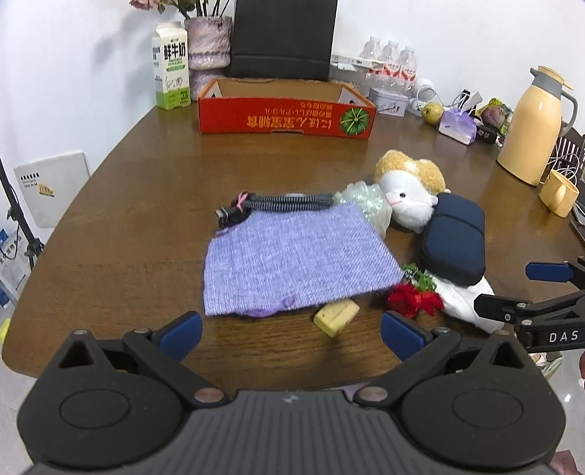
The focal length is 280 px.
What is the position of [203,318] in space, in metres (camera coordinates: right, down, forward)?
(-0.070, 0.063, 0.205)

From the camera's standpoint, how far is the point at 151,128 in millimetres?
508

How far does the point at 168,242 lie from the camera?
0.860 ft

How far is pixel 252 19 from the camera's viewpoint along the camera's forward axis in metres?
0.539

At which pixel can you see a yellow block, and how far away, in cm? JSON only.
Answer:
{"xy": [335, 315], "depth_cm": 20.4}

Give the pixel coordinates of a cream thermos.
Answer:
(534, 128)

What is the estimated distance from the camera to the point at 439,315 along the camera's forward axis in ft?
0.731

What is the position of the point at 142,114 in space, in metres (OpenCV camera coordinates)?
(-0.480, -0.399, 0.747)

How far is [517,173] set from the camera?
1.711ft

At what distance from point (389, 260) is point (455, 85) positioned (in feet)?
3.179

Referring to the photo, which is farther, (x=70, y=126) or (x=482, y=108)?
(x=482, y=108)

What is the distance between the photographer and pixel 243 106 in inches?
17.65

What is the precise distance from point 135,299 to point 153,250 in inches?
2.34

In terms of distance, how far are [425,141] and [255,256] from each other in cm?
56.4

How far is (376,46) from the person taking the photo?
2.225 ft

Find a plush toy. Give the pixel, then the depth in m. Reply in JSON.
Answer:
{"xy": [406, 197], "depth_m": 0.286}

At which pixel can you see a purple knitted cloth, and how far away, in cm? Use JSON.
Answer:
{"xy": [293, 264], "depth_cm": 20.1}

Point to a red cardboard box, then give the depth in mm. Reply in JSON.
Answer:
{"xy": [285, 117], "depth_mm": 473}

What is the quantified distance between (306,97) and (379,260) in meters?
0.591

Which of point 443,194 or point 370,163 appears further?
point 370,163

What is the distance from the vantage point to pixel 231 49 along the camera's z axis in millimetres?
597

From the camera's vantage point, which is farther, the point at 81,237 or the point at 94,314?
the point at 81,237
